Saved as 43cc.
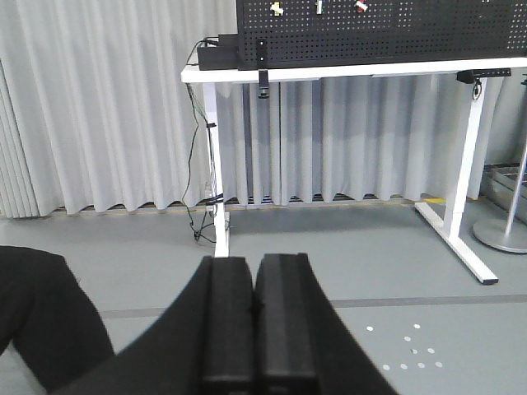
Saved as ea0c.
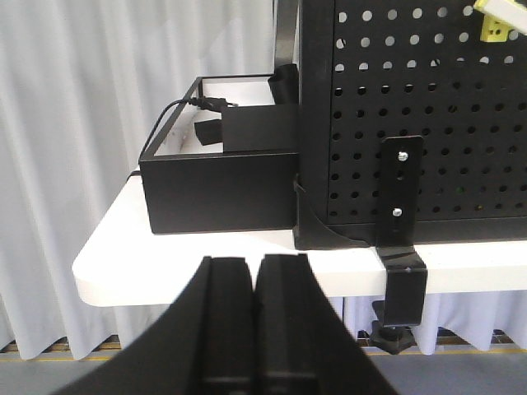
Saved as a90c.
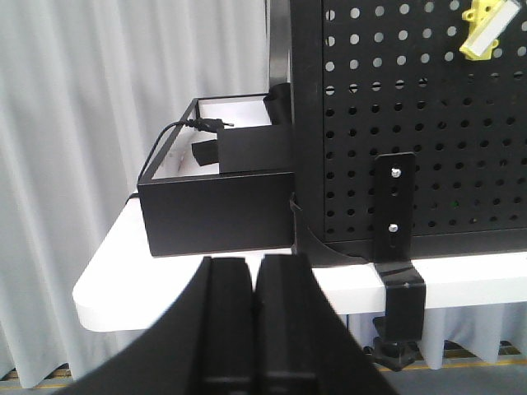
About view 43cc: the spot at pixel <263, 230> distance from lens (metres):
2.0
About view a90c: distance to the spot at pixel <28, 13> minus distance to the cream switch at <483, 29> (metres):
0.7
